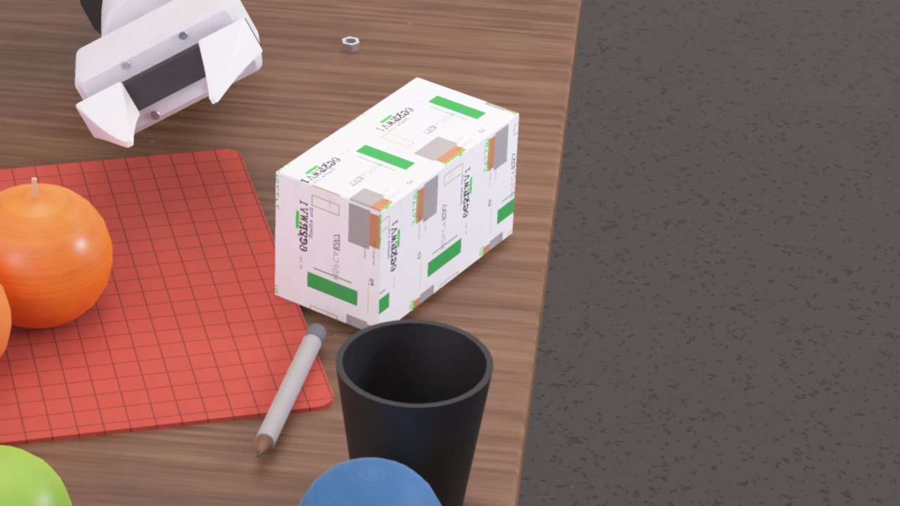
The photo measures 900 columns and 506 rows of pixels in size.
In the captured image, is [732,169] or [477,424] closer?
[477,424]

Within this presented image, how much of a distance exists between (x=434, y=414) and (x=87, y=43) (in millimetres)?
519

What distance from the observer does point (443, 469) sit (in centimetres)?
132.8

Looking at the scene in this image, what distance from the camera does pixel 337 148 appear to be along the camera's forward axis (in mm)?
1491

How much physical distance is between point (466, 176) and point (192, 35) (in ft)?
0.55

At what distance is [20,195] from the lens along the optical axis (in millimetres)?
1453

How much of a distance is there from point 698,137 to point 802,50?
0.23m

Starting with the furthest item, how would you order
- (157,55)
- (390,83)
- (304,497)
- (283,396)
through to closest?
(390,83) > (157,55) > (283,396) > (304,497)

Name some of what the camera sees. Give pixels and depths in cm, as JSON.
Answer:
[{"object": "cup", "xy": [420, 378], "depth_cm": 136.8}, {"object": "box", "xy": [395, 204], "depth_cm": 145.1}]

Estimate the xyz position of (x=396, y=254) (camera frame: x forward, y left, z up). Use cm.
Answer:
(146.8, 2.7, -0.1)

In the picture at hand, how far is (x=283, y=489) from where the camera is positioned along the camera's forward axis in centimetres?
137.3

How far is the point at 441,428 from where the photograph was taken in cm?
131.0

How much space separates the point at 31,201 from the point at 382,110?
7.60 inches

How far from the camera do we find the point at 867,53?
10.456 feet

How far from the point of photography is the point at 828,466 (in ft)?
8.32

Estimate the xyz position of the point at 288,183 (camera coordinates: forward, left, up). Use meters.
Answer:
(1.469, 0.080, 0.034)

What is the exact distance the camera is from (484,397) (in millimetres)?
1324
